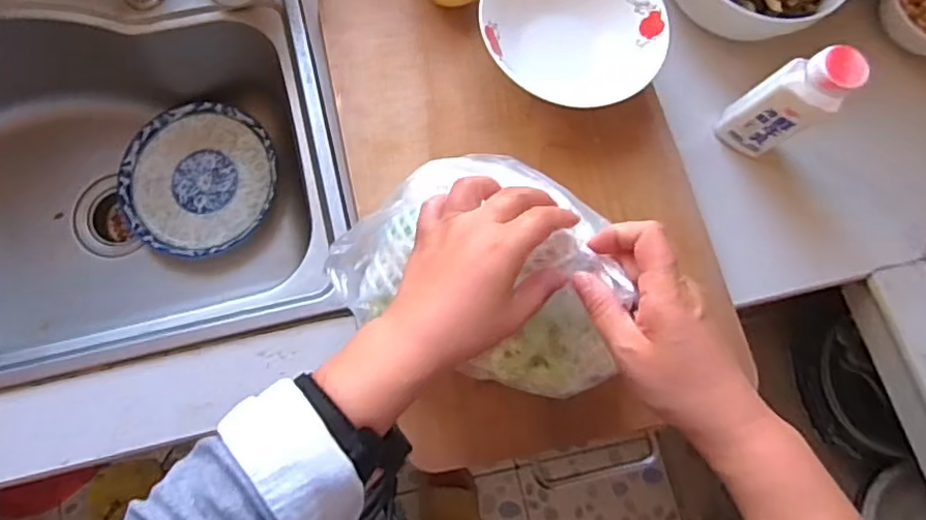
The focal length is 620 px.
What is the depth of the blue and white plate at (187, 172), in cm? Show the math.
Edge pixels: (116, 184), (277, 184)
True size: about 20.4 cm
Size in pixels = 277 - 116 = 161 px
Depth = focal length * true size / size in pixels = 620 * 20.4 / 161 = 78.6 cm
